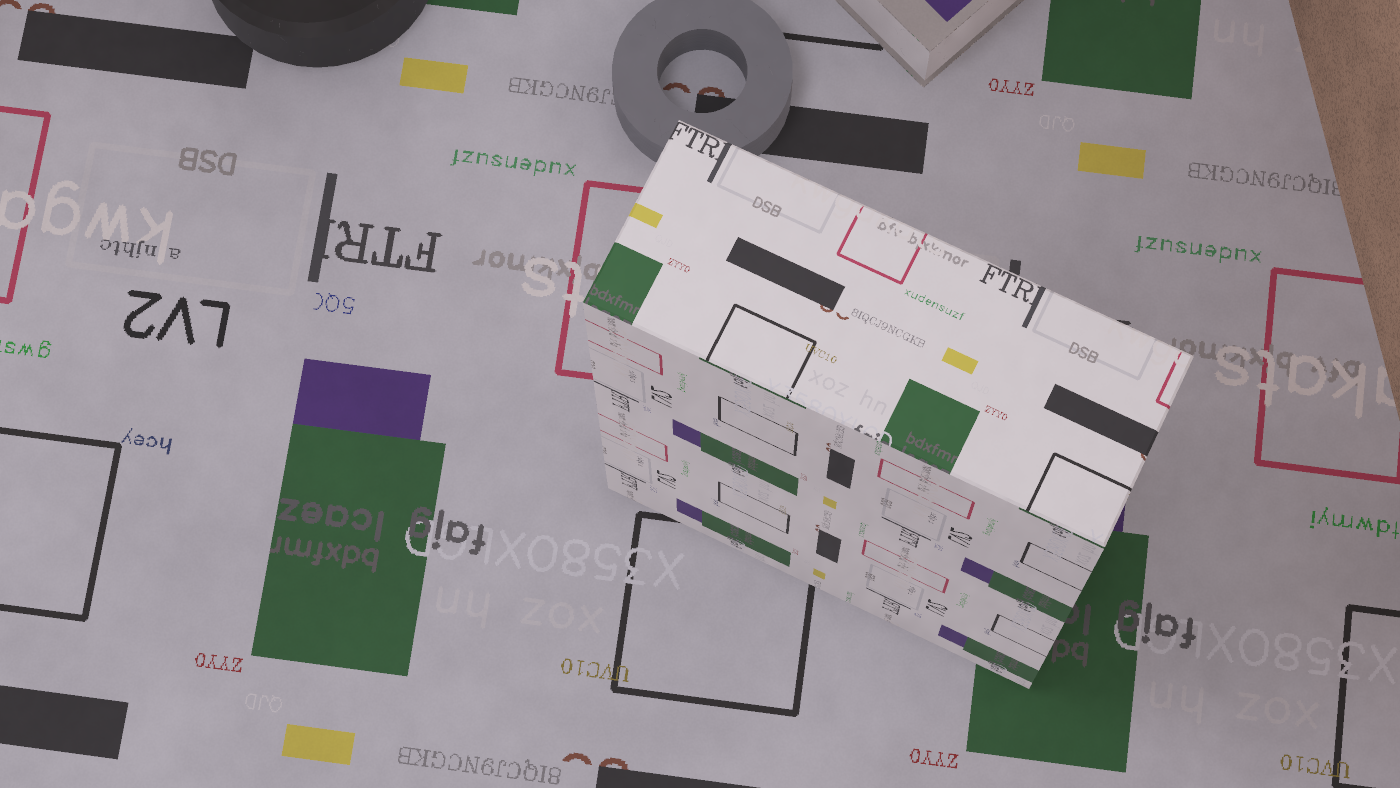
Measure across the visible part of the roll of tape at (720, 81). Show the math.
True span ≈ 6.3 cm
Edges: (612, 81), (791, 81)
Span in the image = 791 - 612 = 179 px
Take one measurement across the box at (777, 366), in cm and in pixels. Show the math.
True span ≈ 15.9 cm
Edges: (594, 281), (1115, 524)
Span in the image = √((1115 - 594)² + (524 - 281)²) = 575 px
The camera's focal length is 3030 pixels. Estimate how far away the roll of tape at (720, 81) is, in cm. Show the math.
Distance from the camera = focal length × true span / span in the image = 3030 × 6.3 / 179 = 106.6 cm
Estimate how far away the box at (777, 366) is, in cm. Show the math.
Distance from the camera = focal length × true span / span in the image = 3030 × 15.9 / 575 = 83.8 cm
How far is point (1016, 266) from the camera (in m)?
1.07
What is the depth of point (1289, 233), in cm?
107.2
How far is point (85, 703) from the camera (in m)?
1.03
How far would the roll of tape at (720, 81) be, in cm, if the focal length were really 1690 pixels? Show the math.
Distance from the camera = focal length × true span / span in the image = 1690 × 6.3 / 179 = 59.5 cm
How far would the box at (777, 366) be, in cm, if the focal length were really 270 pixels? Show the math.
Distance from the camera = focal length × true span / span in the image = 270 × 15.9 / 575 = 7.5 cm
